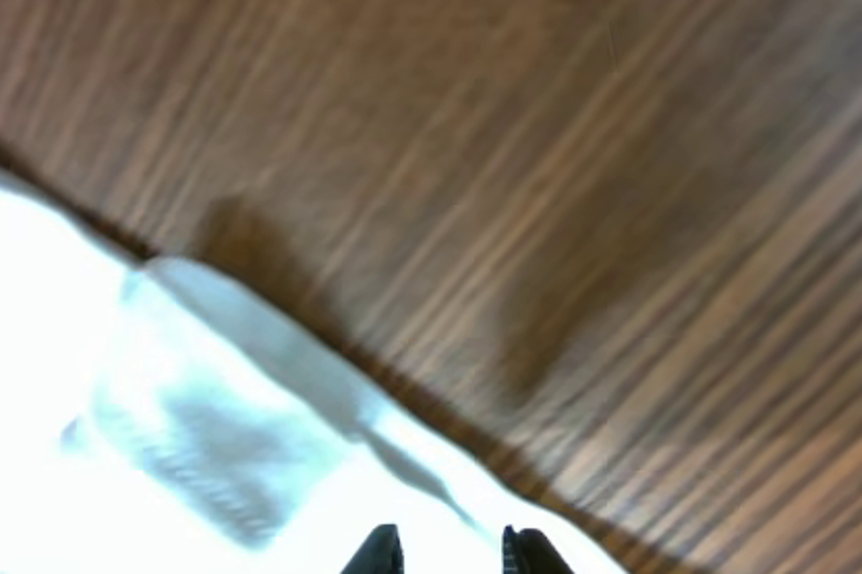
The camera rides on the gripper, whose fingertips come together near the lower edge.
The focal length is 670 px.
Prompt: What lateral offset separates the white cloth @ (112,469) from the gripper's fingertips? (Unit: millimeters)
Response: left by 64 mm

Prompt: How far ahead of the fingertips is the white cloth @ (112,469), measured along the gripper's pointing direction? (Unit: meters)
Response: approx. 0.025 m

